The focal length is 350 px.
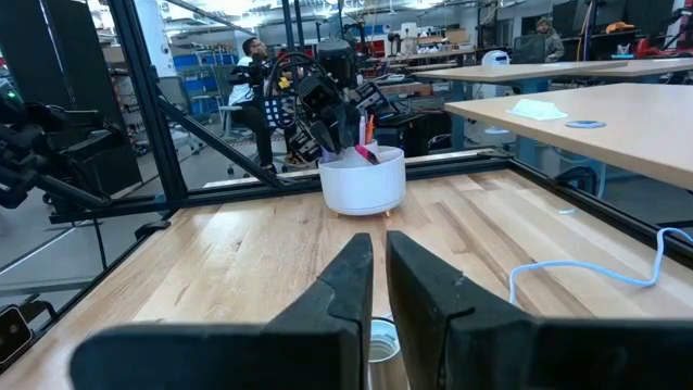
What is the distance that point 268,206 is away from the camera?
2.346ft

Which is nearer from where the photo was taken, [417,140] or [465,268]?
[465,268]

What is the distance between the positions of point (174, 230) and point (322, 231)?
0.289 m

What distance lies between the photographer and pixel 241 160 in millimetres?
752

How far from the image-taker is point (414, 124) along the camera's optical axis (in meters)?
2.552

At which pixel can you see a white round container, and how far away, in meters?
(363, 184), 0.563 meters

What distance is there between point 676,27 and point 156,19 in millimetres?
4916

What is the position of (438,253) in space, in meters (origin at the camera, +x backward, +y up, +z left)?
(-0.470, -0.077, -0.121)

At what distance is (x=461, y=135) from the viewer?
103.84 inches

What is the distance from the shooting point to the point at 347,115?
1.871ft

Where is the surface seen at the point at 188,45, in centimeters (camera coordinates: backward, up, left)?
(-405.9, 172.5, 181.7)

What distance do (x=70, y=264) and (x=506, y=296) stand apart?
3011 mm

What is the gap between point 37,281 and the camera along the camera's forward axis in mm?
2302

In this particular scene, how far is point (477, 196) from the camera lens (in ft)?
2.086

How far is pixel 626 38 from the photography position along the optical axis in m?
3.234

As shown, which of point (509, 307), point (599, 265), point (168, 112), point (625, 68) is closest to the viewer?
point (509, 307)

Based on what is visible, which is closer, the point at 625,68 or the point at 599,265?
the point at 599,265

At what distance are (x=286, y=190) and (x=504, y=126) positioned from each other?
1.978 ft
